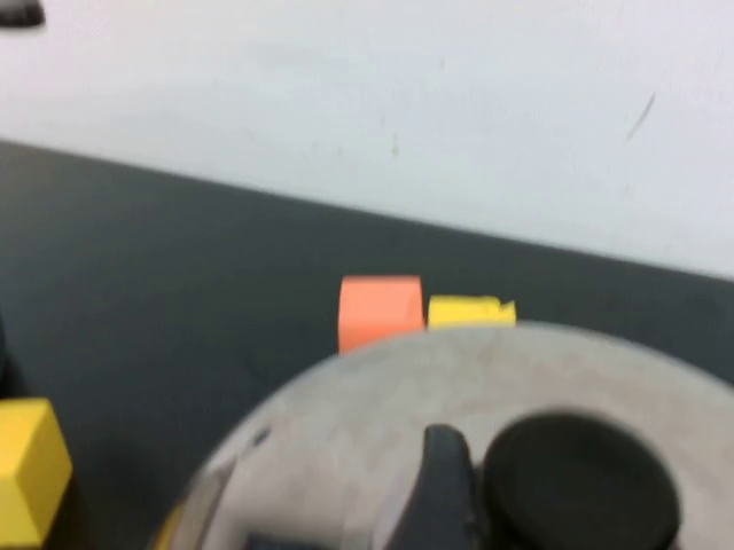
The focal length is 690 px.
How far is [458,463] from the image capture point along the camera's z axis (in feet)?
0.32

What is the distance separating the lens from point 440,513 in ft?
0.28
